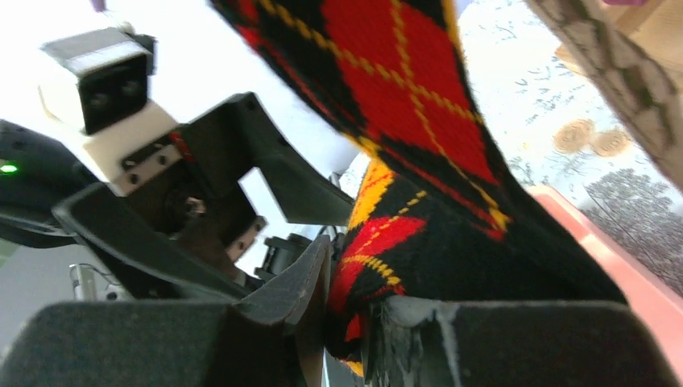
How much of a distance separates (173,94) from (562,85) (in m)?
0.662

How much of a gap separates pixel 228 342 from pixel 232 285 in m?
0.146

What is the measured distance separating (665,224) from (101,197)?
37.3cm

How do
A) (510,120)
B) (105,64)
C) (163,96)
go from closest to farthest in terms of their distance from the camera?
(105,64) < (510,120) < (163,96)

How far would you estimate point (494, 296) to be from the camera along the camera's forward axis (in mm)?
89

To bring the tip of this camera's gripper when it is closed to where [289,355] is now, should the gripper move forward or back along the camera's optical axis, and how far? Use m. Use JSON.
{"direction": "back", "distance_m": 0.095}

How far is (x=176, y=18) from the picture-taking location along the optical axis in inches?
24.09

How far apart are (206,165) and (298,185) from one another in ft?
0.198

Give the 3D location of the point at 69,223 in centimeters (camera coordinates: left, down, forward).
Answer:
(11.9, 1.1, 14.9)

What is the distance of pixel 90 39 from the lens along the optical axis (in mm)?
164

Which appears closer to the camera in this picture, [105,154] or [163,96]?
[105,154]

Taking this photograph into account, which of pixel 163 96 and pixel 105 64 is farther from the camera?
pixel 163 96

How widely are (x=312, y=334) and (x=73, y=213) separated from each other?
0.441 ft

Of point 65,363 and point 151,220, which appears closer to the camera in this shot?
point 65,363

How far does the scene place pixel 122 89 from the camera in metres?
0.176

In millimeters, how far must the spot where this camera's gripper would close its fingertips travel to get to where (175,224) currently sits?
117

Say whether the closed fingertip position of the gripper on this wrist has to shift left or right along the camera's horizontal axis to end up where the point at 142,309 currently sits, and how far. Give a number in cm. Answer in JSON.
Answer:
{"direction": "left", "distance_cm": 1.9}

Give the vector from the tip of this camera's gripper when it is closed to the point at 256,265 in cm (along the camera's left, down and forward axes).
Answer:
(13.3, 8.4, 37.7)

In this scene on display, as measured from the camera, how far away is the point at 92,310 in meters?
0.033

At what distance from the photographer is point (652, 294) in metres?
0.251

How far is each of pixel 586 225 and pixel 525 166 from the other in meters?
0.170

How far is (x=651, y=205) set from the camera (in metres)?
0.275

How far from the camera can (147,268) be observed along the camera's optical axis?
16.2 centimetres

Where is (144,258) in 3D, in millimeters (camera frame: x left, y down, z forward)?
(94, 29, 163)

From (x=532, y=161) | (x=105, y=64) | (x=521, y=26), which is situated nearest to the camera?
(x=105, y=64)

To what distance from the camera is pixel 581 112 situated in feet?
1.173

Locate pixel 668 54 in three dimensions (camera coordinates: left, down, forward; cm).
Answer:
(-28.7, -12.7, 30.6)
